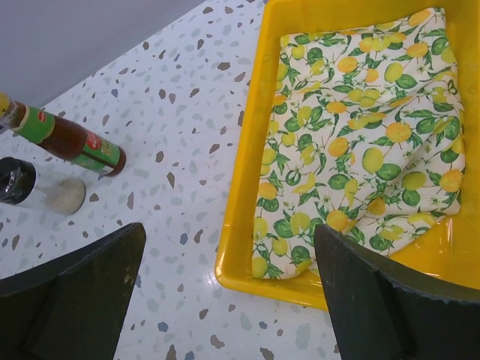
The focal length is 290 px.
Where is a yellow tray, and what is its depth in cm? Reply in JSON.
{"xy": [445, 253], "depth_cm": 29.7}
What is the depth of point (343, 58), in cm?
36.8
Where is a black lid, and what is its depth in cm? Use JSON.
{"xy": [17, 172], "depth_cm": 38.0}
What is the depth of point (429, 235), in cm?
30.6
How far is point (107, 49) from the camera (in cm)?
55.3
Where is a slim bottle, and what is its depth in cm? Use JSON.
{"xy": [65, 139], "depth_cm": 36.9}
